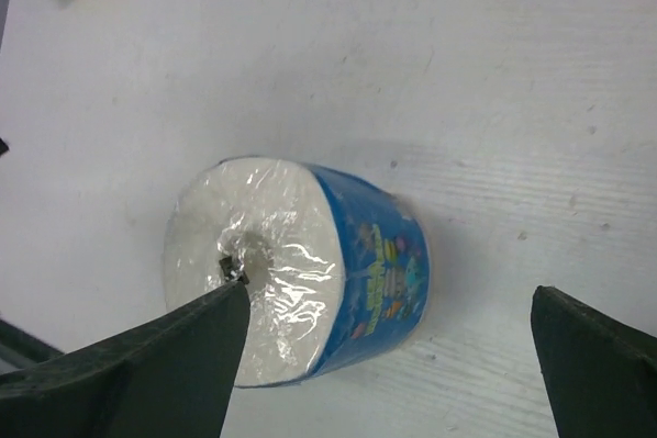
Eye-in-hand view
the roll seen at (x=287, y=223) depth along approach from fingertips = 2 inches.
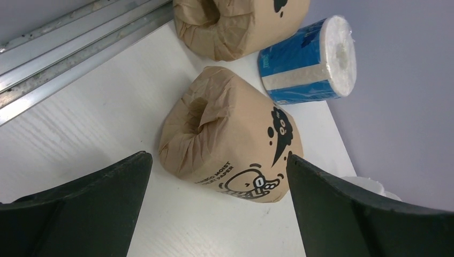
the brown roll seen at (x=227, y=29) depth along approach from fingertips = 5 inches.
